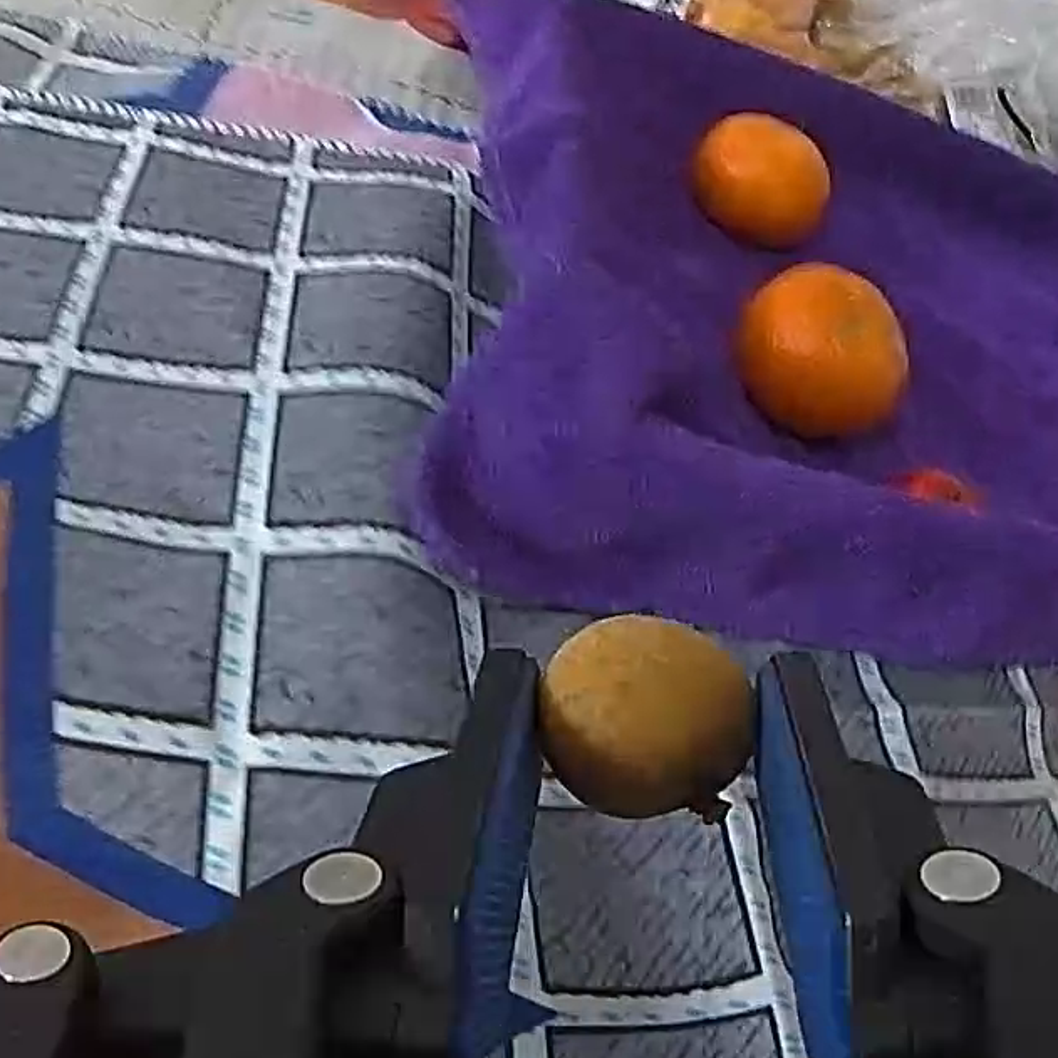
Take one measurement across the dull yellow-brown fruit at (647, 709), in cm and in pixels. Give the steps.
Physical size ≈ 2.3 cm
Edges: (647, 616), (647, 819)
Apparent size = 819 - 616 = 203 px
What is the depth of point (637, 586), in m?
0.184
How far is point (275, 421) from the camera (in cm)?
18.4
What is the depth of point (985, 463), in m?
0.271
